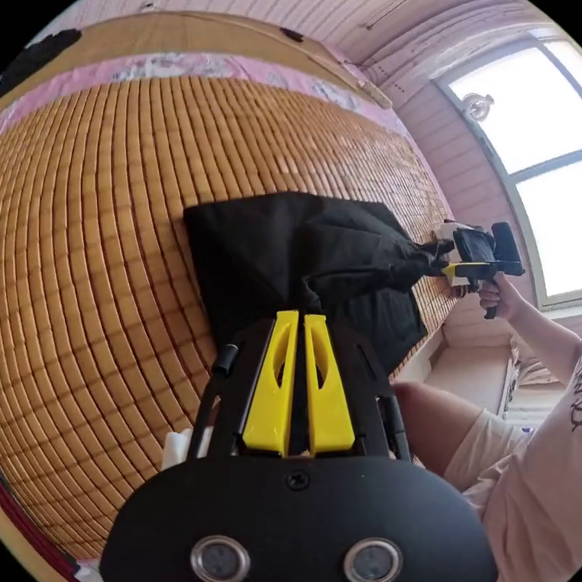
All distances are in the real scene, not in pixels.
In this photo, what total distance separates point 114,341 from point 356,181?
24.77 inches

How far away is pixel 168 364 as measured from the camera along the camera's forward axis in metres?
0.235

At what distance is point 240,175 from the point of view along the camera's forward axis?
35.8 centimetres

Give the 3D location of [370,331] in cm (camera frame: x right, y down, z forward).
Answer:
(16.1, 8.0, 41.3)

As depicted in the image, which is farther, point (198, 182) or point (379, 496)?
point (198, 182)

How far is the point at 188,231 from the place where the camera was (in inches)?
11.13

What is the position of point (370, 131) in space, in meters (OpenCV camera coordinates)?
(0.311, -0.668, 0.717)

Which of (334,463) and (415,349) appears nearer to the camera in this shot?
(334,463)

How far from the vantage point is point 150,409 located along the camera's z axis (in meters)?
0.207

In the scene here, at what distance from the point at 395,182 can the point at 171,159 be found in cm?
71.7

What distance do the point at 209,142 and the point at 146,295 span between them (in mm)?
303

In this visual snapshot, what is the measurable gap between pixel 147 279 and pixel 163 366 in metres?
0.113

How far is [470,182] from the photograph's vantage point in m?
1.239

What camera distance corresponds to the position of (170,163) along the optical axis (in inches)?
11.71

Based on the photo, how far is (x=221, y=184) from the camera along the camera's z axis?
332mm

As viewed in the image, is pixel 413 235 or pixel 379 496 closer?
pixel 379 496

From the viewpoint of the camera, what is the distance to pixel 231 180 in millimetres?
345

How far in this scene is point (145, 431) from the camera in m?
0.193

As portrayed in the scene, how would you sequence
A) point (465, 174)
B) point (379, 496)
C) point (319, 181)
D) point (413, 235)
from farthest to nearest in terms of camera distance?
point (465, 174) > point (413, 235) > point (319, 181) > point (379, 496)

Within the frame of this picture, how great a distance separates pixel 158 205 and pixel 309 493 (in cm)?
36.2

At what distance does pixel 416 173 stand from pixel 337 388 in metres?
1.164

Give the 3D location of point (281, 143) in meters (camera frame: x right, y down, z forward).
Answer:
(-0.026, -0.339, 0.430)

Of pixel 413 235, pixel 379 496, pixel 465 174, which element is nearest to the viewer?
pixel 379 496
